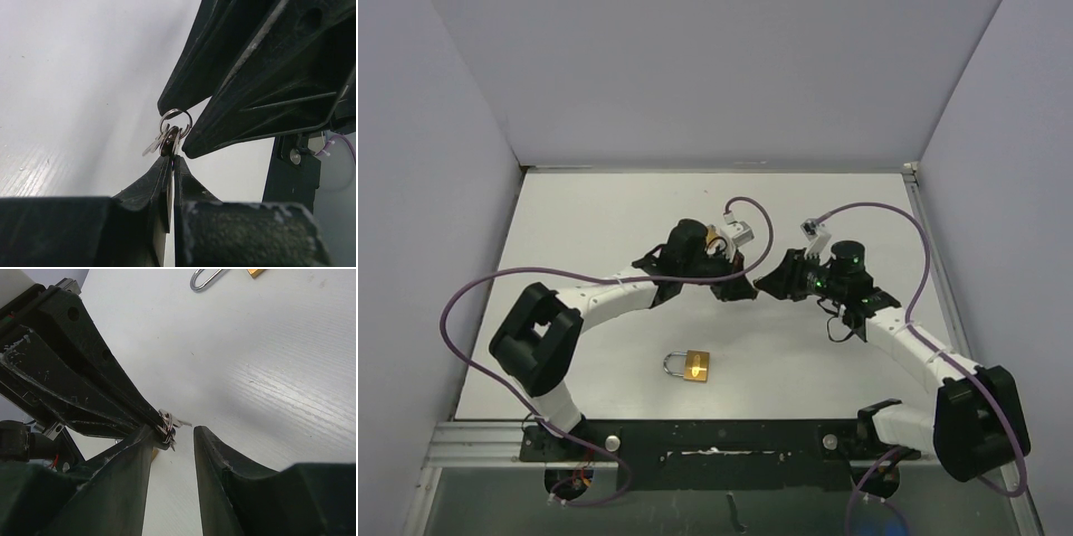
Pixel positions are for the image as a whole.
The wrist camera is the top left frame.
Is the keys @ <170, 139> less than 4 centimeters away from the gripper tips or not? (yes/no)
yes
